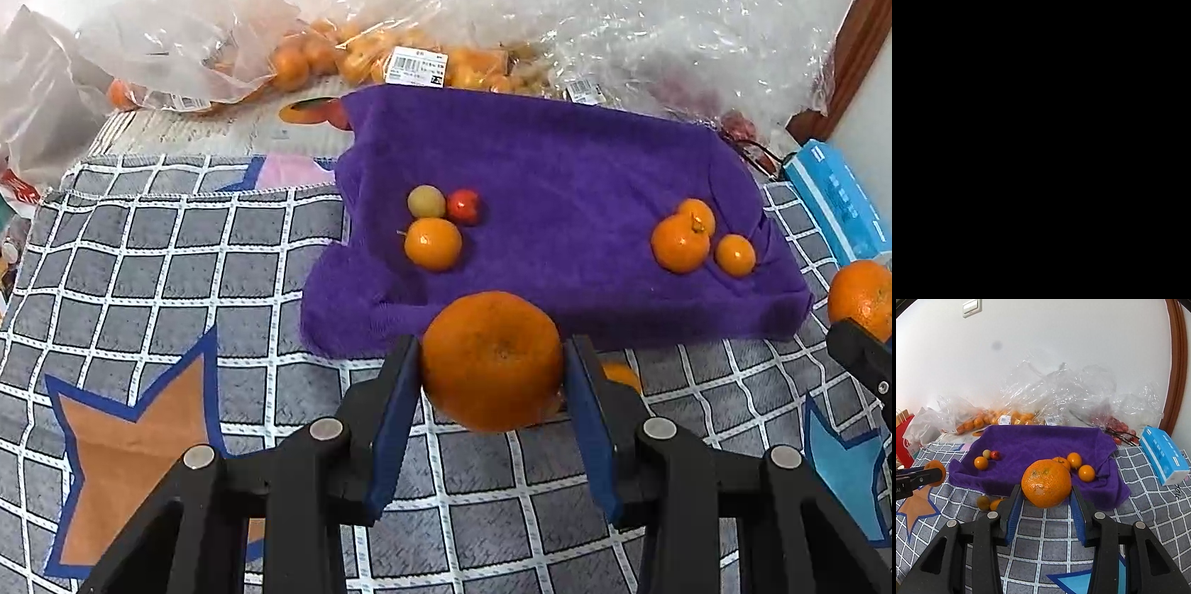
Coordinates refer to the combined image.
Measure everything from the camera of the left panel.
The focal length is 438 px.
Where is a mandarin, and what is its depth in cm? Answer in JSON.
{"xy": [494, 360], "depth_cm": 10.7}
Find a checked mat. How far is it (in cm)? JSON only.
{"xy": [144, 253], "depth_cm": 22.5}
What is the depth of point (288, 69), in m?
0.345
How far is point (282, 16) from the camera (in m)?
0.300
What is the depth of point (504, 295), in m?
0.122
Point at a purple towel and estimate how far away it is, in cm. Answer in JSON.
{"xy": [570, 170], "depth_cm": 35.4}
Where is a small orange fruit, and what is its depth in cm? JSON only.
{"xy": [432, 243], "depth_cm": 24.7}
